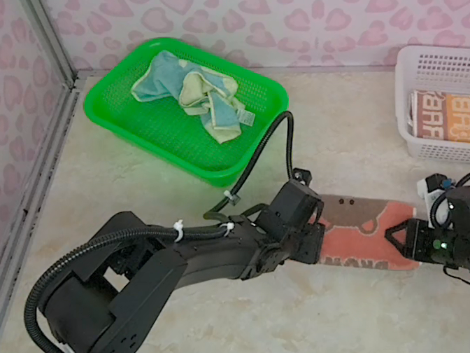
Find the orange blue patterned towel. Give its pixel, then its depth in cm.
(448, 117), 109.4 cm
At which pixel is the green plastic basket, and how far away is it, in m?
(198, 106), 1.118 m
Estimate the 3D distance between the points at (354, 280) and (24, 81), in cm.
78.0
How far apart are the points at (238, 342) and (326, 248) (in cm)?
21.1
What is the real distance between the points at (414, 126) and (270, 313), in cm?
47.1
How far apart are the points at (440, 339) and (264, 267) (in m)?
0.358
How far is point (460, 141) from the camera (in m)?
1.057
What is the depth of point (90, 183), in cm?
104.6
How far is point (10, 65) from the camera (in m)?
1.049
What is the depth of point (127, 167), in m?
1.067
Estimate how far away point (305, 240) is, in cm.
86.0
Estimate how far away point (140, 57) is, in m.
1.153
